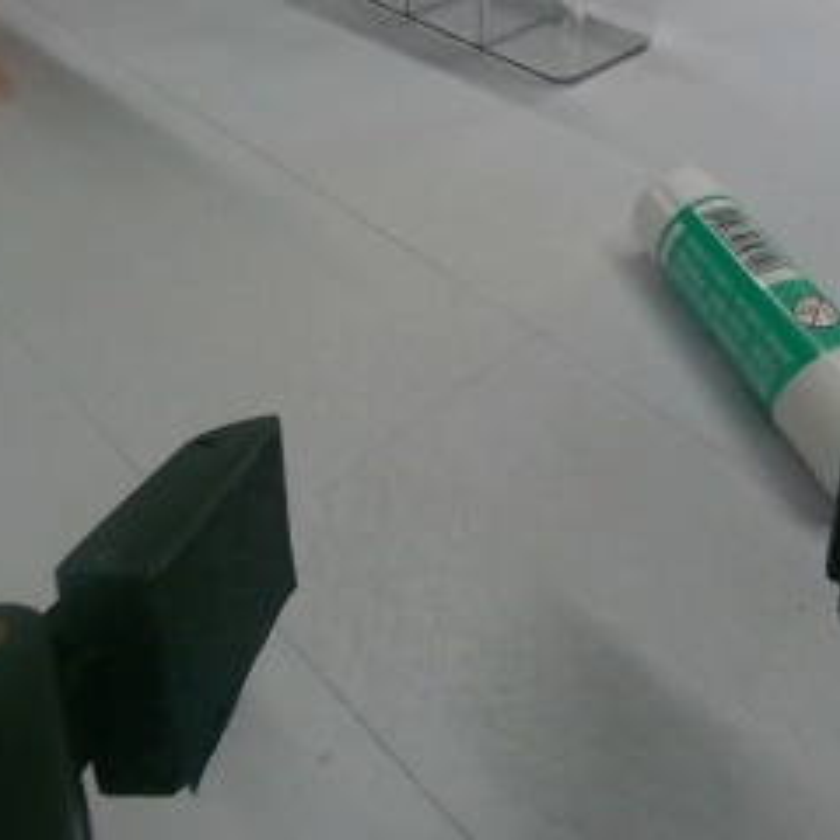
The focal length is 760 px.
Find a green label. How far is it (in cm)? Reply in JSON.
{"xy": [775, 323], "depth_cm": 16.3}
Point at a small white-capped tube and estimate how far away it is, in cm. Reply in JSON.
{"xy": [820, 376], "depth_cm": 15.3}
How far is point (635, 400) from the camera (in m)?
0.177
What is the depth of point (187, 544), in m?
0.069
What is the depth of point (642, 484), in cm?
16.2
